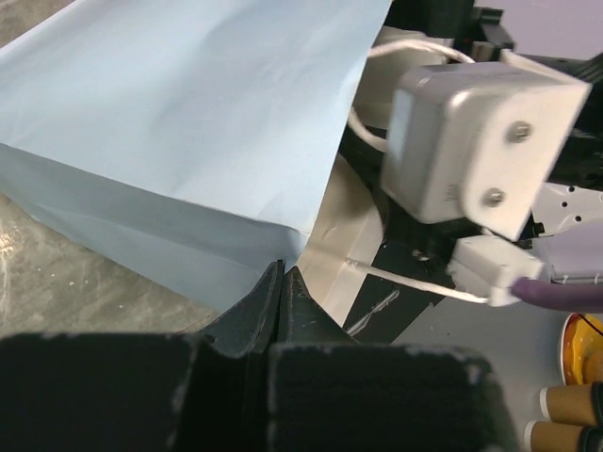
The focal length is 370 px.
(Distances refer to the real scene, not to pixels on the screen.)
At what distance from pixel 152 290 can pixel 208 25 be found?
0.247 meters

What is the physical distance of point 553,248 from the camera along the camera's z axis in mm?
777

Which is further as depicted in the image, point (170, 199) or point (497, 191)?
point (170, 199)

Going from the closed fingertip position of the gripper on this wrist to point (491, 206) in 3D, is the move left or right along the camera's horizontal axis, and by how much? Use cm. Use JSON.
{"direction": "right", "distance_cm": 6.1}

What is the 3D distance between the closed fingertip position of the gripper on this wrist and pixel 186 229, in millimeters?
48

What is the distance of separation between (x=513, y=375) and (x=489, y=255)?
0.665 metres

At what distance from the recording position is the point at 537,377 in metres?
0.674

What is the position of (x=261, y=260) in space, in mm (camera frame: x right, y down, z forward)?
(-16, 13, 151)

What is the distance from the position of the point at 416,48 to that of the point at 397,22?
2.5 cm

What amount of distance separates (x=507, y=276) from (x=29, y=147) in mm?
208

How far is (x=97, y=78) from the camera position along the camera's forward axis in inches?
7.08

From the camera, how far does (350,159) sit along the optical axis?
22.0cm

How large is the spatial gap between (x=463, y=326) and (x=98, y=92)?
583 millimetres

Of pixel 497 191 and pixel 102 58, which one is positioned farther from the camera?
pixel 102 58

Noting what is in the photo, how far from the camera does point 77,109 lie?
17.4cm

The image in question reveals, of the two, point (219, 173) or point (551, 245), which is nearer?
point (219, 173)

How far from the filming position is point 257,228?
0.134 metres

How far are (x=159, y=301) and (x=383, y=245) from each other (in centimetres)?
30.3

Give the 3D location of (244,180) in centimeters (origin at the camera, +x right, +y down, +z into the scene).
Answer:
(-2.1, -1.8, 13.8)

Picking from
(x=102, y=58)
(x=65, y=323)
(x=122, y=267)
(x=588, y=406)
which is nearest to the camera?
(x=102, y=58)

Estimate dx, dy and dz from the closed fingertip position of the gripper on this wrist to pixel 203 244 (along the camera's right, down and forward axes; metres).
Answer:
(-0.037, -0.011, 0.014)

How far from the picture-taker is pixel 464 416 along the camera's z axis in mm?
29

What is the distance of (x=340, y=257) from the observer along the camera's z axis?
0.752ft

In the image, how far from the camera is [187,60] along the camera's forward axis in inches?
6.81

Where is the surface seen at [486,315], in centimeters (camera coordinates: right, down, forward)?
(31.6, 14.8, 62.1)

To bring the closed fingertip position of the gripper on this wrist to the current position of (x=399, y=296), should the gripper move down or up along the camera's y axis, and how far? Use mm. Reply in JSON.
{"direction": "down", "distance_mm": 77}

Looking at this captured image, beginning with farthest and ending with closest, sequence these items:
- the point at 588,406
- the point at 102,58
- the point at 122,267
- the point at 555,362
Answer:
the point at 555,362 → the point at 588,406 → the point at 122,267 → the point at 102,58
